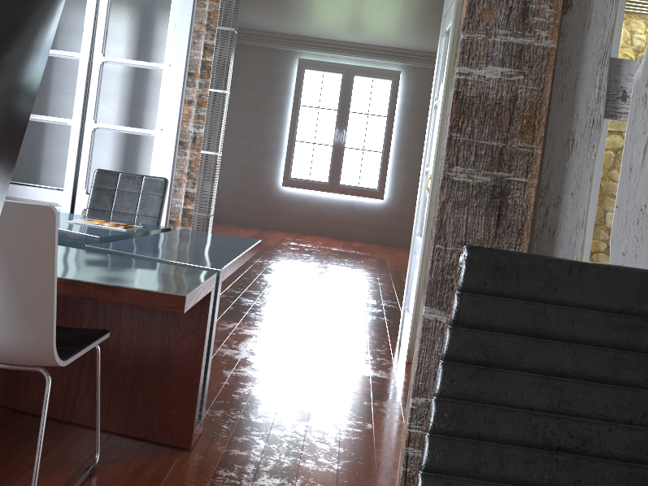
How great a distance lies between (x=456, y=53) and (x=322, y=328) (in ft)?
12.3

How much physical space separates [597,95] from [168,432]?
202cm

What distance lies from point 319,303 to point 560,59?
4.58 m

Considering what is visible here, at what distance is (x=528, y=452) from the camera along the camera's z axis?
1.04 meters

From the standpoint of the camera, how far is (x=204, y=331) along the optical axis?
8.79 ft

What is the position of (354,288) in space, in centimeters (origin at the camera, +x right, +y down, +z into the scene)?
(29, 42, 679)

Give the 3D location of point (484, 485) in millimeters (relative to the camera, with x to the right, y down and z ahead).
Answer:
(223, 337, 1033)

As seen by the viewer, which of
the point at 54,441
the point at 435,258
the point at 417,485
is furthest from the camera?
the point at 54,441

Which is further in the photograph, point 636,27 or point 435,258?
point 636,27

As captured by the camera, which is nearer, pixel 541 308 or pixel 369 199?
pixel 541 308

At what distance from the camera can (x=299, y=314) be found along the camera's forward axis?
5335 mm

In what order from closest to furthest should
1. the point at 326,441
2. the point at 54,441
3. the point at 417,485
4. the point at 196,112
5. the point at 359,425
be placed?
1. the point at 417,485
2. the point at 54,441
3. the point at 326,441
4. the point at 359,425
5. the point at 196,112

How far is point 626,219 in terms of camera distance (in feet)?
4.54

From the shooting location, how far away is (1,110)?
356 millimetres

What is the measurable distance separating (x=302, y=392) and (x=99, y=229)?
1256 millimetres

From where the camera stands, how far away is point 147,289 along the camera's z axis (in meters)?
2.24

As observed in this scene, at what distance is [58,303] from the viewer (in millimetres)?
2801

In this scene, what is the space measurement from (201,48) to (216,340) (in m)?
1.84

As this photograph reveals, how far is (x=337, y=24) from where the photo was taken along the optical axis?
31.2 ft

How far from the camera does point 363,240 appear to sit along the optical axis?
11.2 metres

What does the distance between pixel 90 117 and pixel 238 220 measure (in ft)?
21.9

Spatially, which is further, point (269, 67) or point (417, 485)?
point (269, 67)

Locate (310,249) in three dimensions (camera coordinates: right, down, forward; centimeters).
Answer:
(-17, 8, 926)
